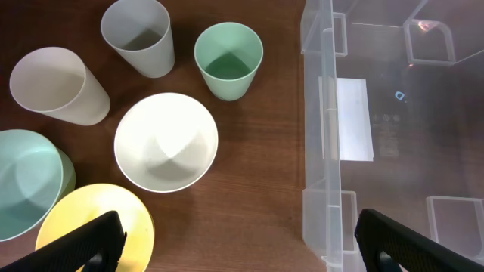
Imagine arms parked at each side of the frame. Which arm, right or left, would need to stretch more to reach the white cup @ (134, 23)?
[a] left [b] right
[b] right
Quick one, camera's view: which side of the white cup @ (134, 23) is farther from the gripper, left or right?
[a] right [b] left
[b] left
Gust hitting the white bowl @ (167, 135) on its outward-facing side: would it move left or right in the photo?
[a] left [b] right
[b] right
